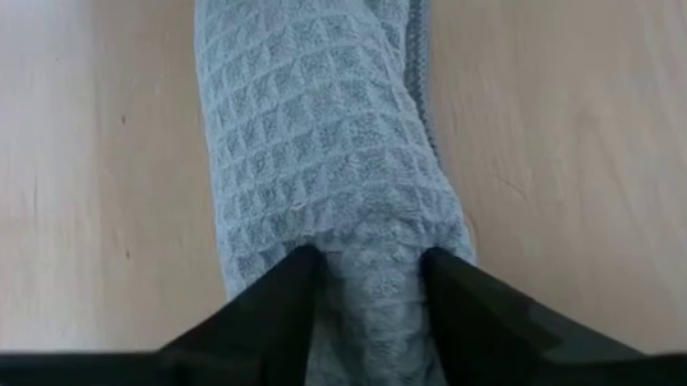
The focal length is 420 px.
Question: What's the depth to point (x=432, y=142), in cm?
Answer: 11.8

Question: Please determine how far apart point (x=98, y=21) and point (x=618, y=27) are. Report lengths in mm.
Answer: 164

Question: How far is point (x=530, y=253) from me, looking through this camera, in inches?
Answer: 4.3

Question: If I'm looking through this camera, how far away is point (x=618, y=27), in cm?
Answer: 11.1

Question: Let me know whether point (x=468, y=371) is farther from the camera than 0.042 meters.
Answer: yes

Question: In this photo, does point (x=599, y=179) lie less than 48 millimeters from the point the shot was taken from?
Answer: no

